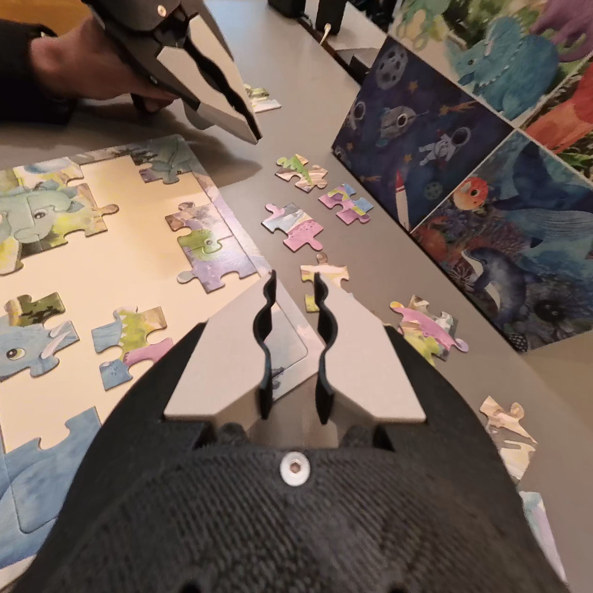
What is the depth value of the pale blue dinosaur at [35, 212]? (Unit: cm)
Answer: 21.5
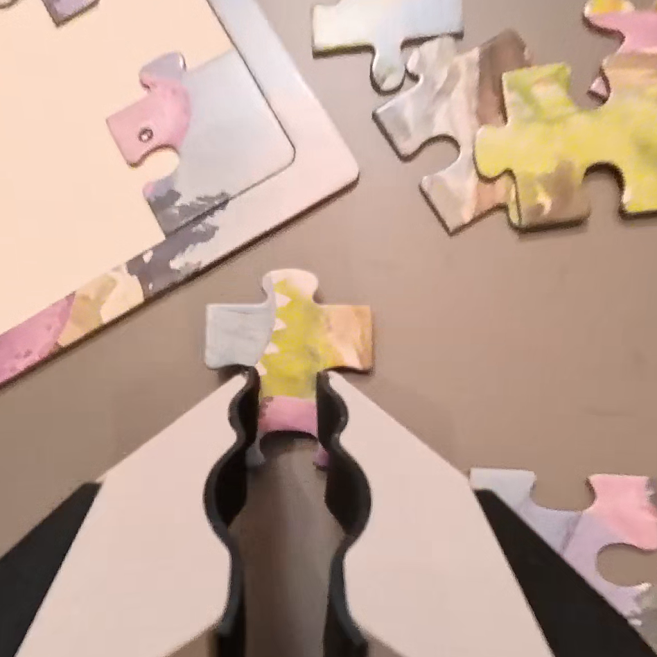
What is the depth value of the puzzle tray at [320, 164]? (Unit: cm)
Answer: 17.9
